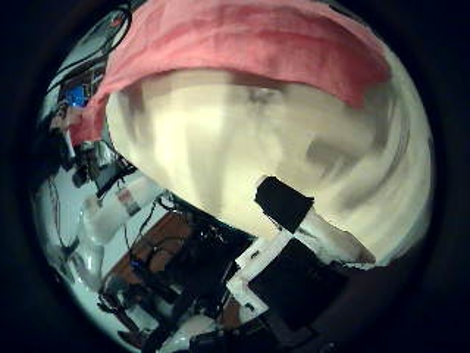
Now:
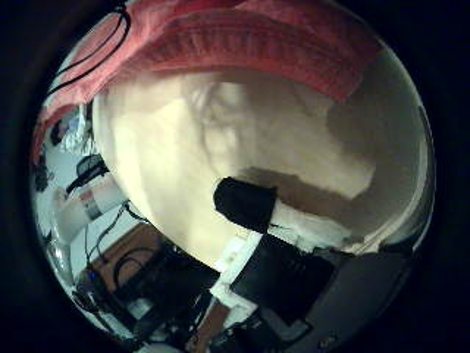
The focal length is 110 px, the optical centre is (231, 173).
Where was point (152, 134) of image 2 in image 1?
[207, 144]
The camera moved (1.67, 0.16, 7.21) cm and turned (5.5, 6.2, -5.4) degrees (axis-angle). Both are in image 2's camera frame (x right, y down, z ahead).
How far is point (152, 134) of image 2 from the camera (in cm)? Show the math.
Match in image 1: (207, 144)
Lens distortion: too large to triangulate
Depth by eye ≈ 7.2 cm
